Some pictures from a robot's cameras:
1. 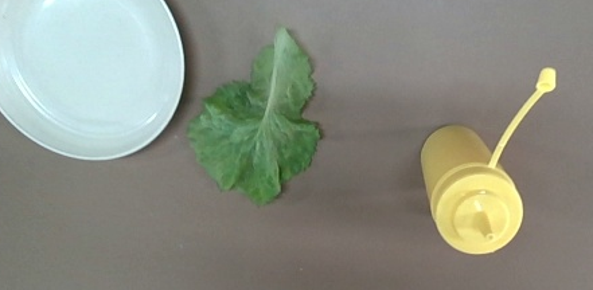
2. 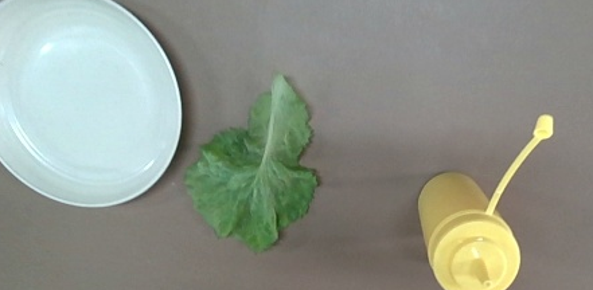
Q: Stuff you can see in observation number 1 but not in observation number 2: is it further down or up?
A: Down.
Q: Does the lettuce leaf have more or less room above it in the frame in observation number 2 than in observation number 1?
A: More.
